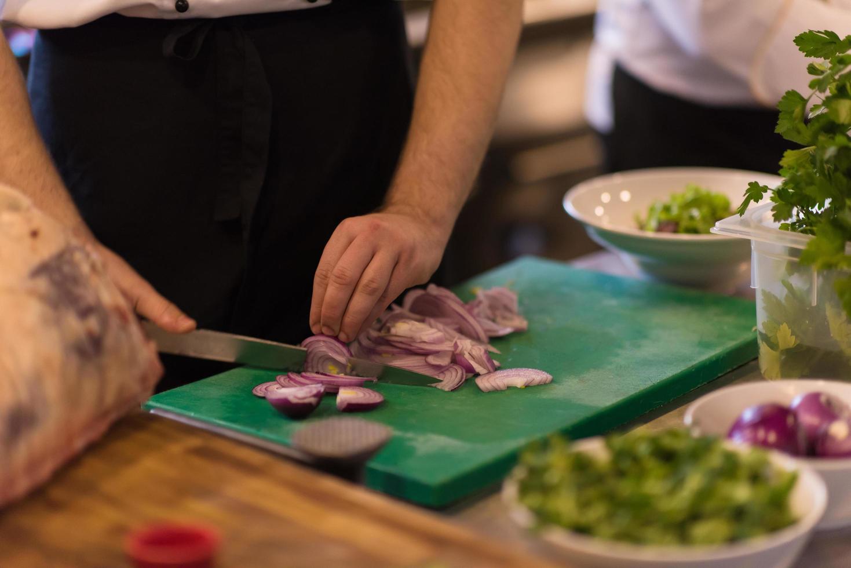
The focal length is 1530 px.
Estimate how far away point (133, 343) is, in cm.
112.7
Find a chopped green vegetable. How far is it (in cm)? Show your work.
Position in the image: (656, 491)
Opposite edges: (518, 480), (786, 495)
Apparent size = √((786 − 518)² + (495 − 480)²) = 268 px
Physical size ≈ 16.8 cm
Depth = focal length × physical size / apparent size = 1530 × 16.8 / 268 = 95.9 cm
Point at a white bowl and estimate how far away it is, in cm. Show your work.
Position in the image: (665, 248)
Opposite edges: (565, 197), (749, 246)
Apparent size = √((749 − 565)² + (246 − 197)²) = 190 px
Physical size ≈ 18.7 cm
Depth = focal length × physical size / apparent size = 1530 × 18.7 / 190 = 150.6 cm
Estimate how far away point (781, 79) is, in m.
1.719
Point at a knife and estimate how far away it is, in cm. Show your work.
Position in the image: (266, 354)
Opposite edges: (143, 328), (437, 380)
Apparent size = √((437 − 143)² + (380 − 328)²) = 299 px
Physical size ≈ 24.6 cm
Depth = focal length × physical size / apparent size = 1530 × 24.6 / 299 = 125.9 cm
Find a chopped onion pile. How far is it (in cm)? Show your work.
Position in the image: (446, 335)
Opposite edges: (352, 344), (528, 327)
Apparent size = √((528 − 352)² + (344 − 327)²) = 177 px
Physical size ≈ 15.2 cm
Depth = focal length × physical size / apparent size = 1530 × 15.2 / 177 = 131.4 cm
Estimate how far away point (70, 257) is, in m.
1.105
